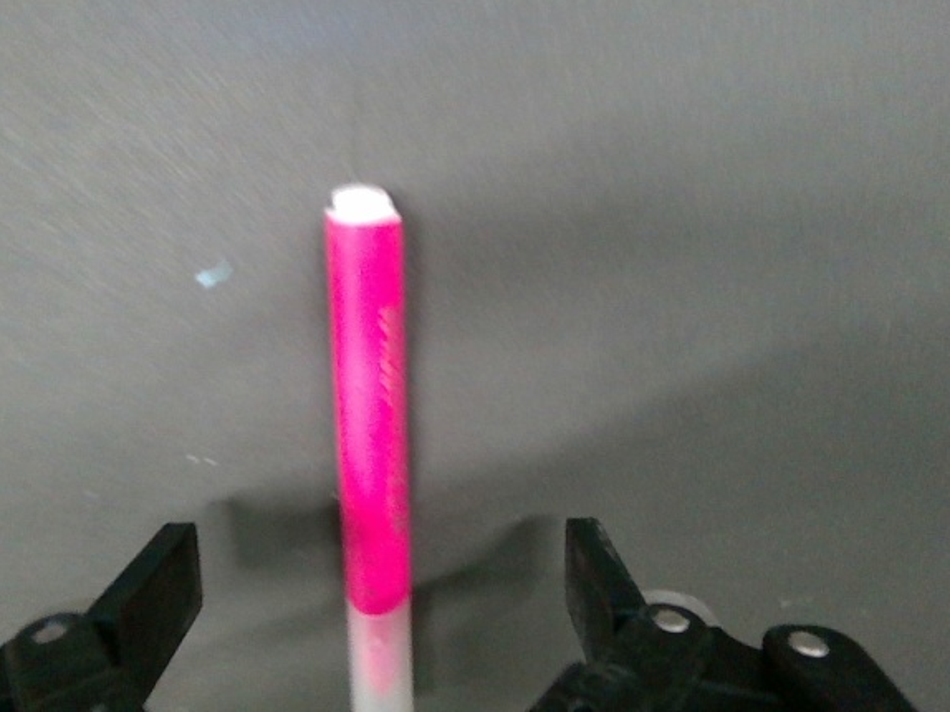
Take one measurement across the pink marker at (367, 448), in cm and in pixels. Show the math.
True span ≈ 1.6 cm
Endpoints: (337, 449), (405, 448)
Span in the image = sqrt((405 - 337)^2 + (449 - 448)^2) = 68 px
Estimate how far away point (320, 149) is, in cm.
14.3
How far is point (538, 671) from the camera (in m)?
0.17
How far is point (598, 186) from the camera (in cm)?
14.5
